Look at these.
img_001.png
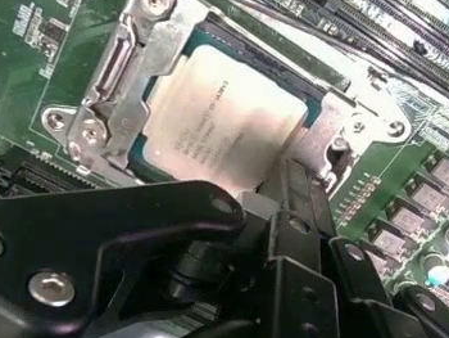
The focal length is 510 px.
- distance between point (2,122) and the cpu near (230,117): 7.7 centimeters
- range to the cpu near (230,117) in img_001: 15.8 centimeters
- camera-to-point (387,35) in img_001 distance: 15.0 centimeters
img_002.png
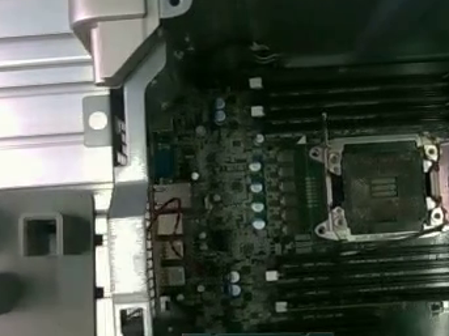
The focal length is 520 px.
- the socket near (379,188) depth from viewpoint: 37.2 centimeters
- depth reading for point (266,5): 26.7 centimeters
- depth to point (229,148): 38.0 centimeters
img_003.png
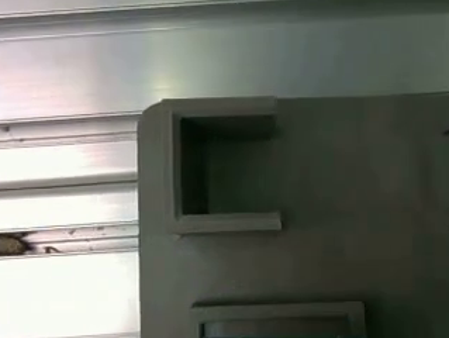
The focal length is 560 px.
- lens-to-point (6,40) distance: 21.3 centimeters
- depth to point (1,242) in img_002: 38.7 centimeters
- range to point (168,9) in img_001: 14.8 centimeters
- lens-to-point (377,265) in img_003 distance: 19.0 centimeters
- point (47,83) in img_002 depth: 40.7 centimeters
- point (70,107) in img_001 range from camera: 17.0 centimeters
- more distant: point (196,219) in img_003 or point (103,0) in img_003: Point (103,0) in img_003
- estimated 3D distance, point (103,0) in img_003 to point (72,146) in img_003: 5.5 centimeters
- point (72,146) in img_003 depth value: 20.6 centimeters
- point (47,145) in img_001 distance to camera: 17.7 centimeters
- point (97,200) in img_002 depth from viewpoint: 39.5 centimeters
